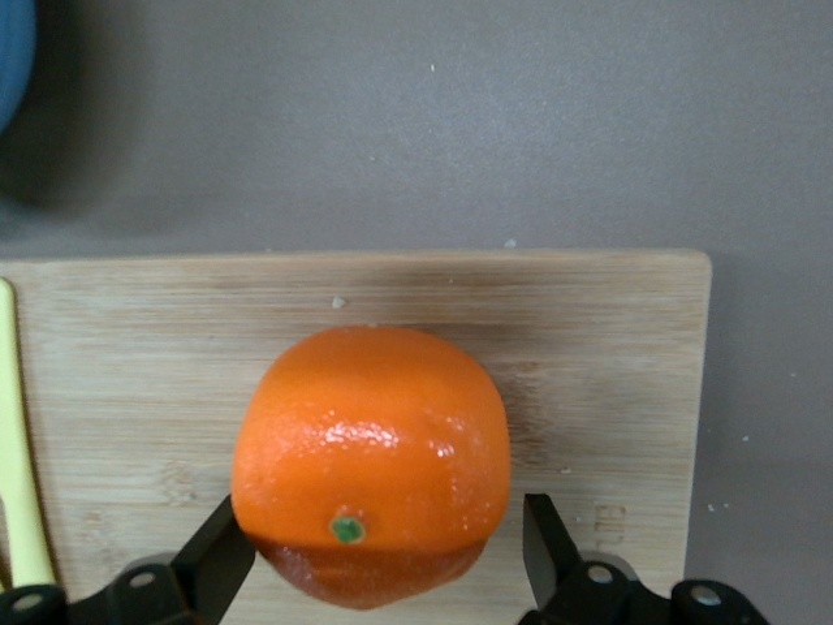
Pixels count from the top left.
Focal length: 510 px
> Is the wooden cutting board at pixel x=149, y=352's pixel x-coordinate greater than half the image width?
no
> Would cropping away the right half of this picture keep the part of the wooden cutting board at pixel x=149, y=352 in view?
yes
